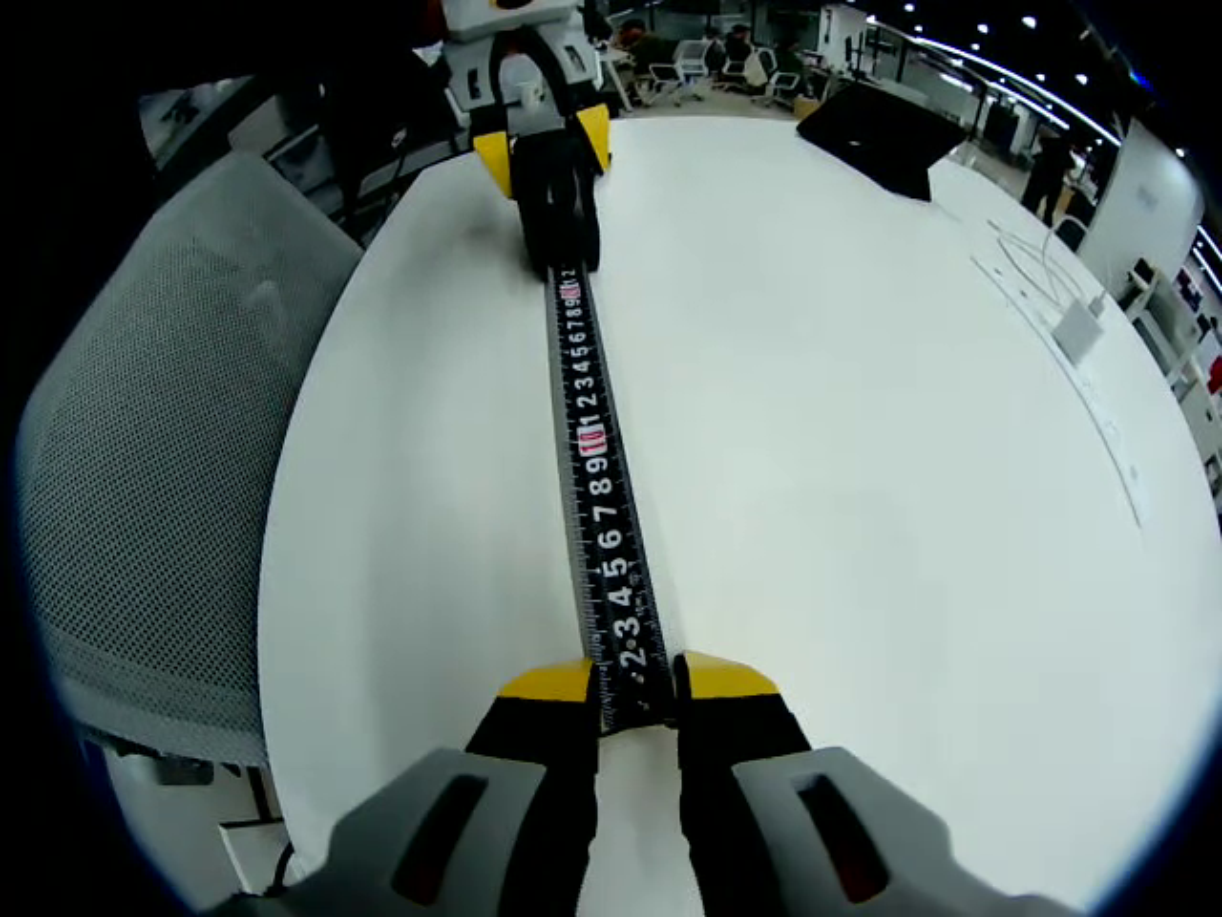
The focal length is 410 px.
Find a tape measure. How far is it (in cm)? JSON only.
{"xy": [617, 612], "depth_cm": 12.6}
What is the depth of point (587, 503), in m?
0.15
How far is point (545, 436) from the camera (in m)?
0.17
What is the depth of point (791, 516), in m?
0.15
